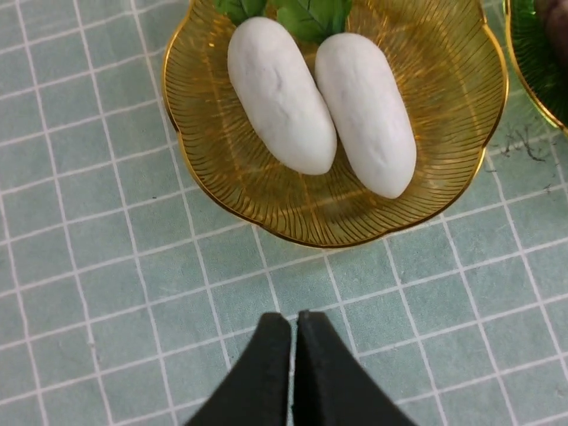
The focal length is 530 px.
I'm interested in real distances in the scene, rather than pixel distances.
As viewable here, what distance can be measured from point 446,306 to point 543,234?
0.09m

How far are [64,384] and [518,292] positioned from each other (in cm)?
35.1

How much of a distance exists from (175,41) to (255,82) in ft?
0.25

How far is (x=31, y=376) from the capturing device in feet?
1.34

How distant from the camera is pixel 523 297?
0.40 meters

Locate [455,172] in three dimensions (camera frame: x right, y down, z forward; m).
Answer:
(0.128, -0.030, 0.401)

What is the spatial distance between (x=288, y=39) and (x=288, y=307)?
199 millimetres

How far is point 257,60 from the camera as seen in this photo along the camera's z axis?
0.38 m

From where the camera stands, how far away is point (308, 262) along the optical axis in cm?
41.3

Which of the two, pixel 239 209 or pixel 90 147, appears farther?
pixel 90 147

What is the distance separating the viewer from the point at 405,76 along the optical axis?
0.43m

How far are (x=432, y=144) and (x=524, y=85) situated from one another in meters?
0.07

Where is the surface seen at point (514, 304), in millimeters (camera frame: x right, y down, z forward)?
(173, 69, 403)

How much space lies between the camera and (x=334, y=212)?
16.35 inches

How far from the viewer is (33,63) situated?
0.45 m

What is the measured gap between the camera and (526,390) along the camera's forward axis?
39.2 cm

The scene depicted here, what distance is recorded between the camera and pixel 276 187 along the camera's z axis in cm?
42.0

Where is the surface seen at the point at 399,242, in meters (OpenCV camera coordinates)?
(0.089, 0.023, 0.414)

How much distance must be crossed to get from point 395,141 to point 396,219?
0.06 m

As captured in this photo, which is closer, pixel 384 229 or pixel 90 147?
pixel 384 229
